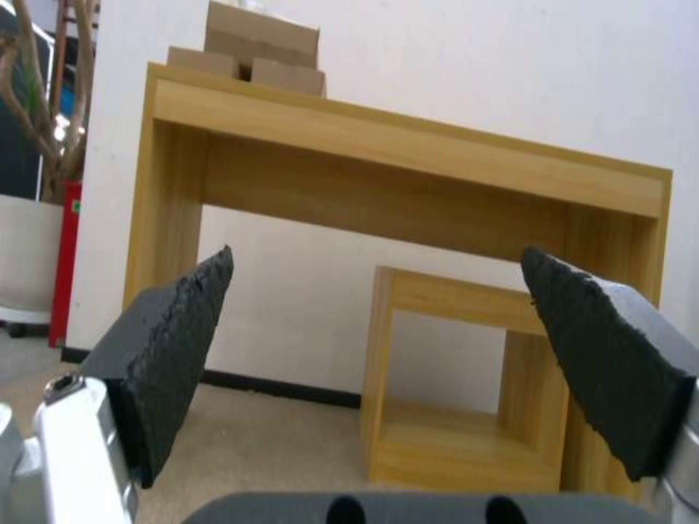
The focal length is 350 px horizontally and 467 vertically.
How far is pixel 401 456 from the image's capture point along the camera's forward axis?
103.5 centimetres

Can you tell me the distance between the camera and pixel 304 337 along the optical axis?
1.498m

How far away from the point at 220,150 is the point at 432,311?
0.800 m

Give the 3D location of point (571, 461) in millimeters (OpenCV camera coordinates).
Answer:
(708, 482, 1116)

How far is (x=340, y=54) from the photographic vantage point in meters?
1.497

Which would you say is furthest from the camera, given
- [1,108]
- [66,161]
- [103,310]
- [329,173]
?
[1,108]

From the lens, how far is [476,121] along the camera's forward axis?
1.527 m

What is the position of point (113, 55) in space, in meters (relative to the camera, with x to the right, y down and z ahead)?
(-0.976, -0.638, 1.440)

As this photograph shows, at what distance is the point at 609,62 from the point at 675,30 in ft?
1.080

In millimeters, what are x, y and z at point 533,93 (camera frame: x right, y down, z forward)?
(812, -559, 1548)

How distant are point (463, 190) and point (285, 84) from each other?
666 mm

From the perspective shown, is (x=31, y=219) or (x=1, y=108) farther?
(x=1, y=108)

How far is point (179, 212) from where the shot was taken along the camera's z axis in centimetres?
103.8

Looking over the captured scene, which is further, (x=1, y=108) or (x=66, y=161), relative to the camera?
(x=1, y=108)

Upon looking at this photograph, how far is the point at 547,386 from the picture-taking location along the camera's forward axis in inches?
44.69

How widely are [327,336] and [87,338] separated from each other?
97.8 cm

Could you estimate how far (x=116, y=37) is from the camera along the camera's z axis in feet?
4.723

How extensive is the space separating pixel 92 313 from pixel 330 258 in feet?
3.268

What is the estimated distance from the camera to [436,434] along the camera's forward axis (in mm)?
1160

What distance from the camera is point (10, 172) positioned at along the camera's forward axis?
218.8cm

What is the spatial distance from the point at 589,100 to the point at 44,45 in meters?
3.219

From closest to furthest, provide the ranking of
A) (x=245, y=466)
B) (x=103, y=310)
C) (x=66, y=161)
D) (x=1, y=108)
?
(x=245, y=466), (x=103, y=310), (x=66, y=161), (x=1, y=108)
